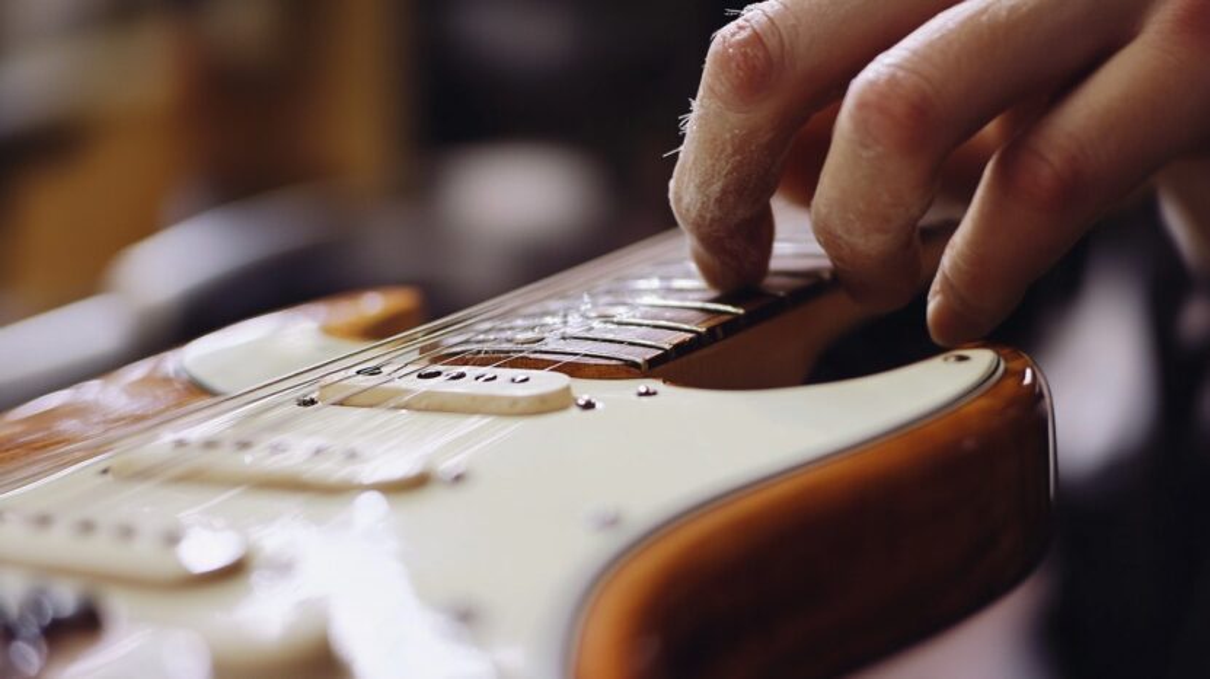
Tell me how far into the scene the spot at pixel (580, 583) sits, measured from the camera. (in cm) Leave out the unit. 33.5
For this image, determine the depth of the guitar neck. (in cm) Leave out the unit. 49.8
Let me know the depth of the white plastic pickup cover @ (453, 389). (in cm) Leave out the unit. 42.5
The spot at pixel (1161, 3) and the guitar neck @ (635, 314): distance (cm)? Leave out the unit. 17.2
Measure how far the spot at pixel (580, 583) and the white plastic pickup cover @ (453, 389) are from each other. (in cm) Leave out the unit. 10.3
